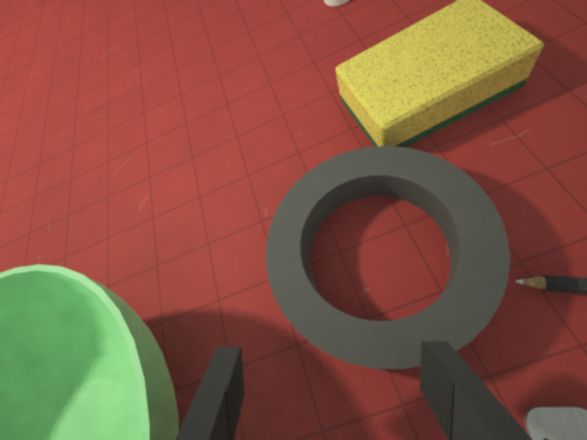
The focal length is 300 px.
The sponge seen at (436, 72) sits 17 centimeters from the camera.
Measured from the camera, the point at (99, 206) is 25 centimeters away.
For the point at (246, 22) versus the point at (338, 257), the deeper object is the point at (246, 22).
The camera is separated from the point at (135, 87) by 31 centimeters.
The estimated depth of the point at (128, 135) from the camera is 28 centimeters.
